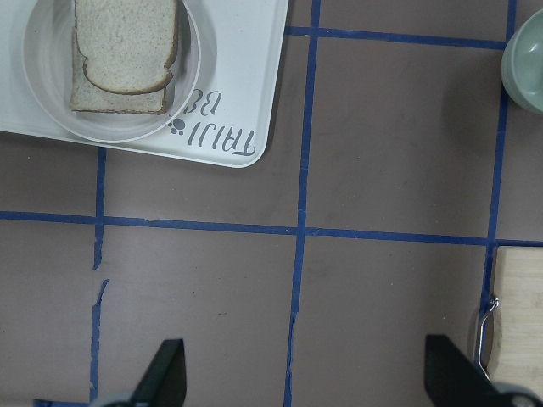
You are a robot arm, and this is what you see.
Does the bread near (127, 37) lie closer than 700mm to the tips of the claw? yes
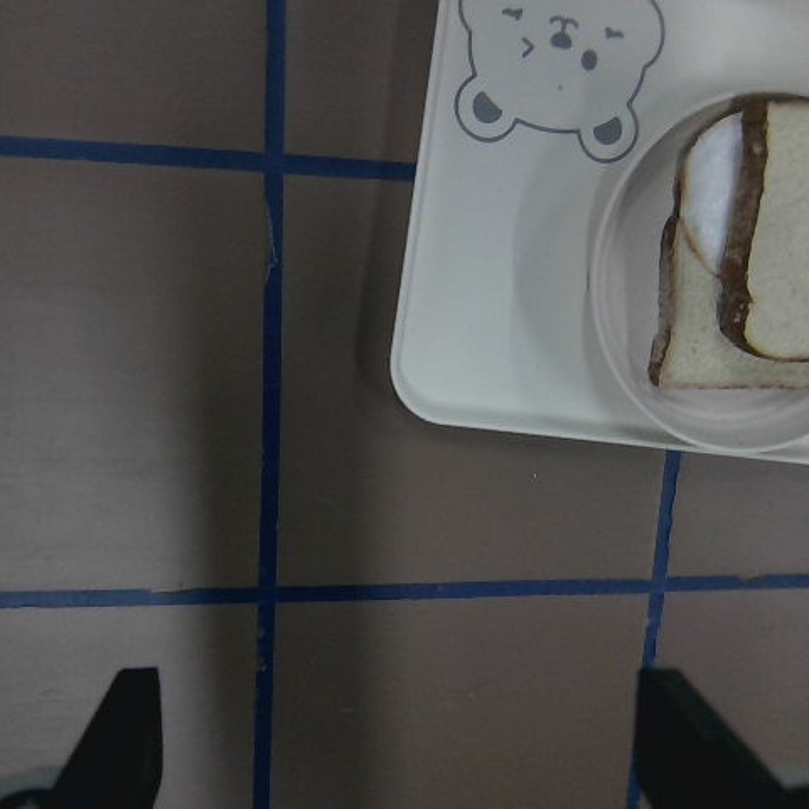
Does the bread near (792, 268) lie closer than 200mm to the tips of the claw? no
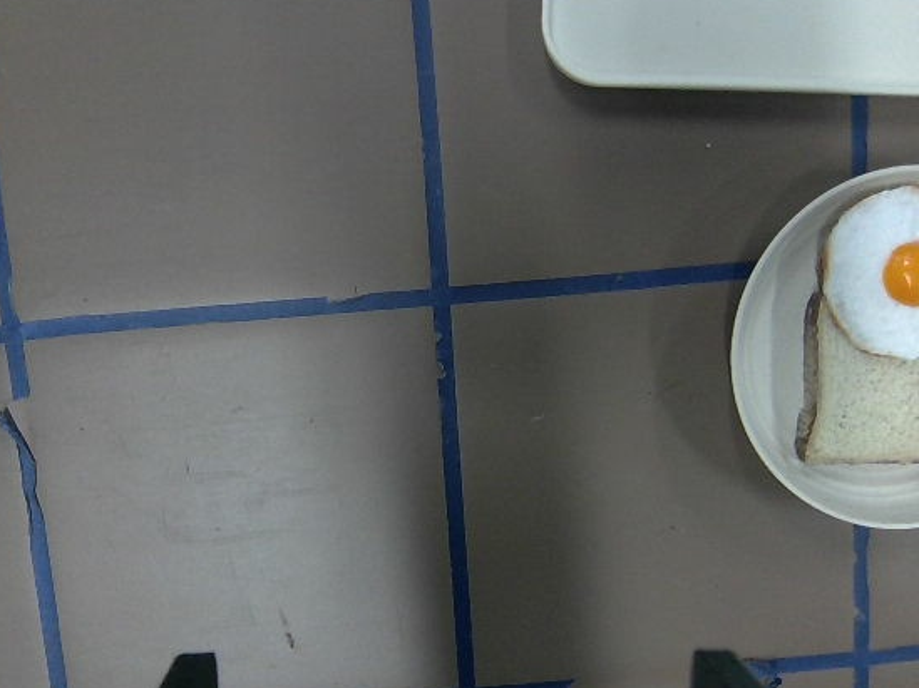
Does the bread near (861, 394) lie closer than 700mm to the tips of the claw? yes
